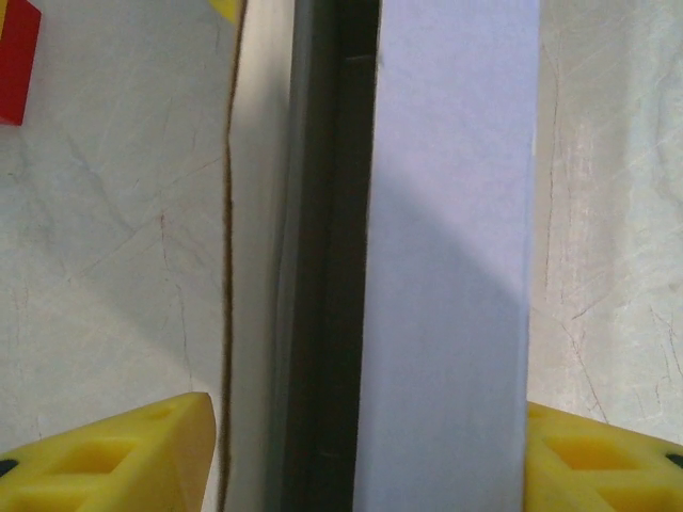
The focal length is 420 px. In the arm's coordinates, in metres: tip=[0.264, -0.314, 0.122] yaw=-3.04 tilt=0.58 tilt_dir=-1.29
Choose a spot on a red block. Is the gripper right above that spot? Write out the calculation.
Red block: pixel (19, 77)
Spot straight below the gripper: (363, 358)
Offset right in the picture ≈ -0.175 m
Offset up in the picture ≈ 0.145 m
Picture right, in the arm's axes = (cos(yaw), sin(yaw)) = (cos(-3.04), sin(-3.04)) = (-0.995, -0.101)
Picture up, in the arm's axes = (-sin(yaw), cos(yaw)) = (0.101, -0.995)
Move = offset right * picture right + offset up * picture up = -0.175 * (-0.995, -0.101) + 0.145 * (0.101, -0.995) = (0.189, -0.127) m
Goal = tip + move = (0.264, -0.314) + (0.189, -0.127) = (0.453, -0.441) m
Length of the move = sqrt(0.189^2 + (-0.127)^2) = 0.228 m
Lined up (within 0.02 m)? 0.228 >= 0.02, so no
